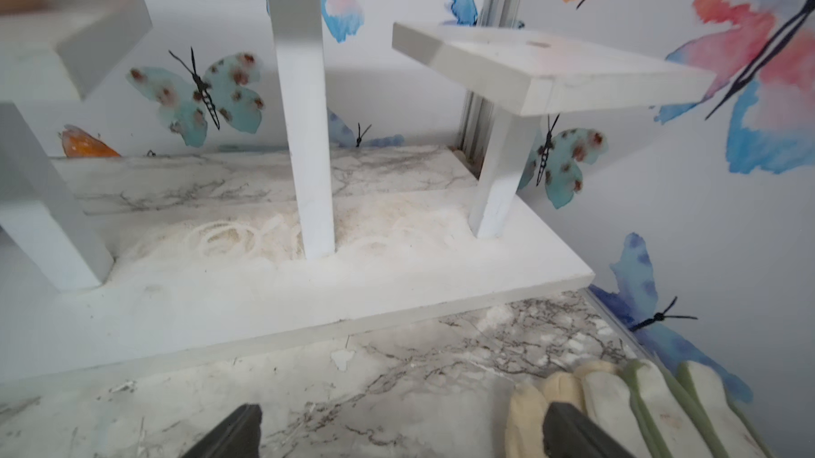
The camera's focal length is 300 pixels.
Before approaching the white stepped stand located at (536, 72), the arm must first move 5.9 cm right and 9.4 cm up.
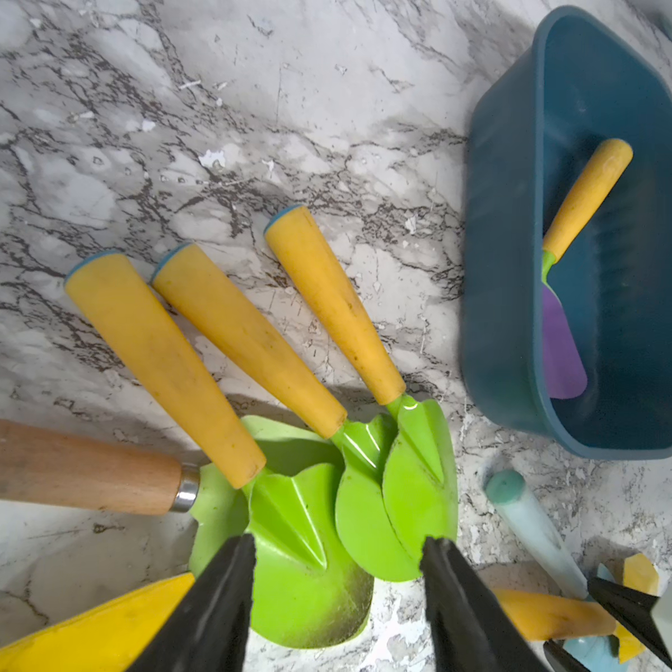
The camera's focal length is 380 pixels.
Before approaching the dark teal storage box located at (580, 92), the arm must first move 17.5 cm right and 11.7 cm up.
